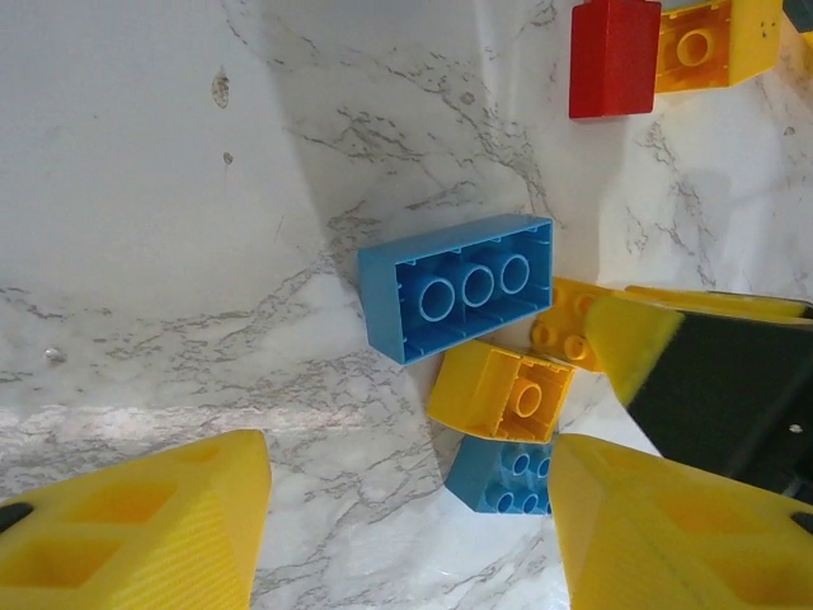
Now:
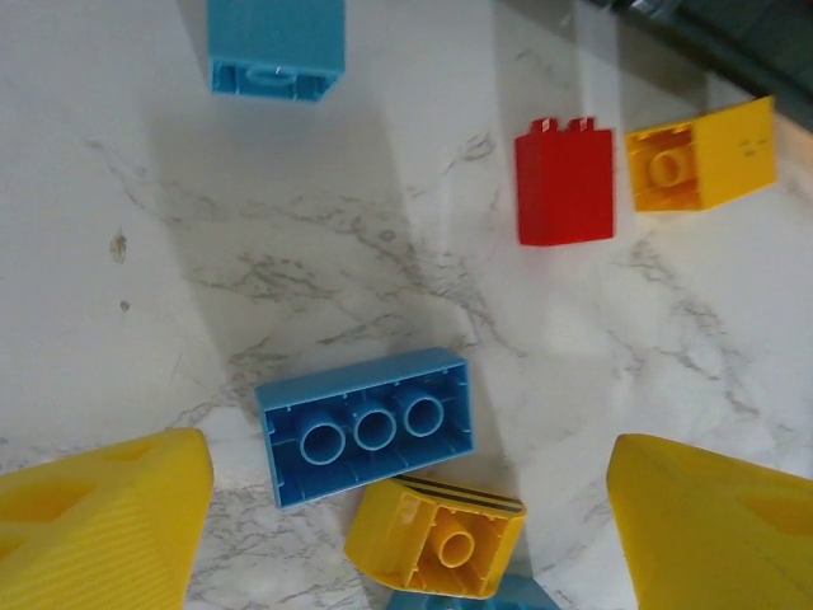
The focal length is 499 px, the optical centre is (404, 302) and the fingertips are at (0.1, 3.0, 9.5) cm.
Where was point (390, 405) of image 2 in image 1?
[485, 264]
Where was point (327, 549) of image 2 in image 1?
[407, 416]
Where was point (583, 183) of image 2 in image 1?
[634, 55]
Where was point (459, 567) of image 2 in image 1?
[529, 416]
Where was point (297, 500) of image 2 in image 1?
[416, 356]
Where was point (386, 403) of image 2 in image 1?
[479, 262]
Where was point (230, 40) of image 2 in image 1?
out of view
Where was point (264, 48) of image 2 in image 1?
out of view
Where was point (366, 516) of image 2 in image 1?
[449, 378]
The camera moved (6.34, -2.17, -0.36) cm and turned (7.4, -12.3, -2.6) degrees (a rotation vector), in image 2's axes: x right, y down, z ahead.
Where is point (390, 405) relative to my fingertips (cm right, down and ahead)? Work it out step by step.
Same point in image 1: (485, 264)
Lens distortion: small
Without the rotation = (485, 264) rotated by (-7.4, 12.3, 2.6) degrees = (601, 335)
Disparity in x = 601 - 390 = 211 px
Pixels from centre = 601 - 404 = 197 px
Depth = (focal length · move right - pixels from centre · move ahead) / disparity = (499 · 6.34 - 197 · (-0.36)) / 211 = (3163.66 - (-70.92)) / 211 = 3234.58 / 211 = 15.3 cm
Right of the camera = (x - centre x) · depth / focal length = (390 - 404) · 15.3 / 499 = -0.4 cm
Down from the camera = (y - centre y) · depth / focal length = (405 - 302) · 15.3 / 499 = 3.2 cm
From the fingertips = (right, down, depth) - fingertips = (-0.4, 3.2, 15.3) - (0.1, 3.0, 9.5) = (-0.5, 0.2, 5.8) cm
Between the fingers? no
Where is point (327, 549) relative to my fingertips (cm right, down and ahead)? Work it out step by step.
Same point in image 1: (407, 416)
Lens distortion: small
Without the rotation = (407, 416) rotated by (-7.4, 12.3, 2.6) degrees = (511, 493)
Disparity in x = 511 - 327 = 184 px
Pixels from centre = 511 - 404 = 107 px
Depth = (focal length · move right - pixels from centre · move ahead) / disparity = (499 · 6.34 - 107 · (-0.36)) / 184 = (3163.66 - (-38.52)) / 184 = 3202.18 / 184 = 17.4 cm
Right of the camera = (x - centre x) · depth / focal length = (327 - 404) · 17.4 / 499 = -2.7 cm
Down from the camera = (y - centre y) · depth / focal length = (549 - 302) · 17.4 / 499 = 8.6 cm
From the fingertips = (right, down, depth) - fingertips = (-2.7, 8.6, 17.4) - (0.1, 3.0, 9.5) = (-2.8, 5.6, 7.9) cm
Between the fingers? no
